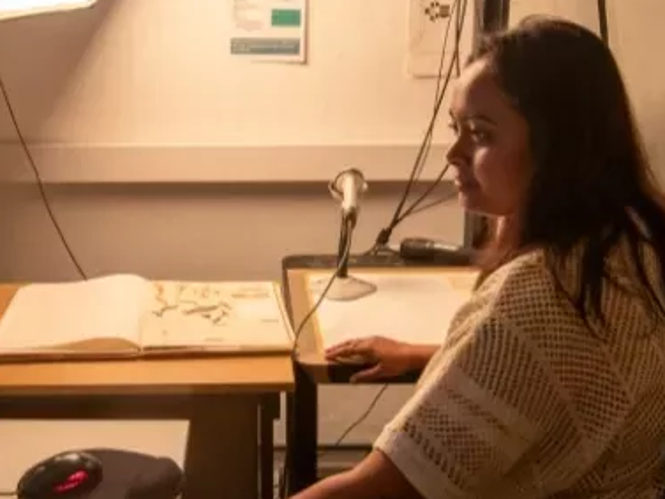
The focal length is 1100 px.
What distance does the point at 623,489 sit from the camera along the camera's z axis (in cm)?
127

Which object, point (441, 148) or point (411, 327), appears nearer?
point (411, 327)

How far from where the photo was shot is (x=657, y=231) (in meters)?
1.29

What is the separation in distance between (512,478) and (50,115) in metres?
1.69

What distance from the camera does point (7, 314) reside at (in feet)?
6.01

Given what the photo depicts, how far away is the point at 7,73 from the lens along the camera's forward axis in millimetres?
2537

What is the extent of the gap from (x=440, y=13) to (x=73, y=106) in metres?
0.89

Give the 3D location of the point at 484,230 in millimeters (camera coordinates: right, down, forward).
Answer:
(306, -38, 2309)

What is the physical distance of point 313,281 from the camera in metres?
2.06

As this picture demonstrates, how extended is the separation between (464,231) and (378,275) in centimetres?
45

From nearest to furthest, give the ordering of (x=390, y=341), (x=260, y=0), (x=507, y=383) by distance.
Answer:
(x=507, y=383) → (x=390, y=341) → (x=260, y=0)

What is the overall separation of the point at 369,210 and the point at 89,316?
3.59 feet

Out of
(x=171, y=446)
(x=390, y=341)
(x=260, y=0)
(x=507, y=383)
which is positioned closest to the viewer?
(x=507, y=383)

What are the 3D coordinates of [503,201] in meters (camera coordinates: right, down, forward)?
(0.20, -0.06, 1.33)

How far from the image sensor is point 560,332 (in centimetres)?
118

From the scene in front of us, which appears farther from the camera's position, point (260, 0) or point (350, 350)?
point (260, 0)

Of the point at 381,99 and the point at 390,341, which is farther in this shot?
the point at 381,99

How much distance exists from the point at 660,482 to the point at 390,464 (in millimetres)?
332

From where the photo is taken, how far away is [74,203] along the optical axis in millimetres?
2651

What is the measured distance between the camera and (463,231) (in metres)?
2.72

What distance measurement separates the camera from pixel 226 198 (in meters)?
2.70

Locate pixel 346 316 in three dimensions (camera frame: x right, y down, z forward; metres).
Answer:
(0.02, 0.11, 1.86)

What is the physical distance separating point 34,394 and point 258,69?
1.25 meters
